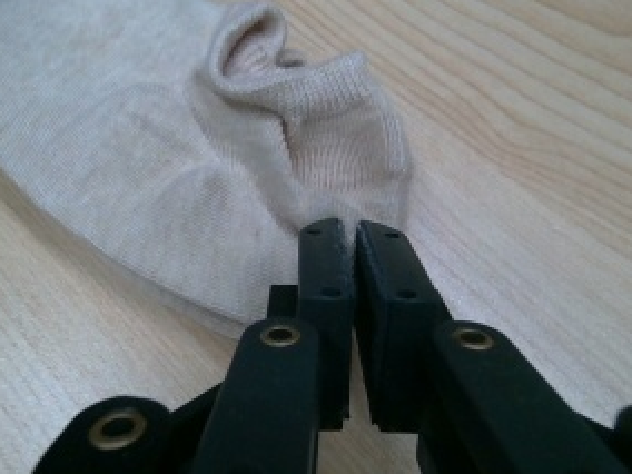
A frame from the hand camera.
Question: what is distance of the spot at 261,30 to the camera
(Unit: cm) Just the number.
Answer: 14.8

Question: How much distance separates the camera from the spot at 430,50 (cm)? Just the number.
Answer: 15.8

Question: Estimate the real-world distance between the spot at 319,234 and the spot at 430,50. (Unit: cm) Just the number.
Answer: 9.3

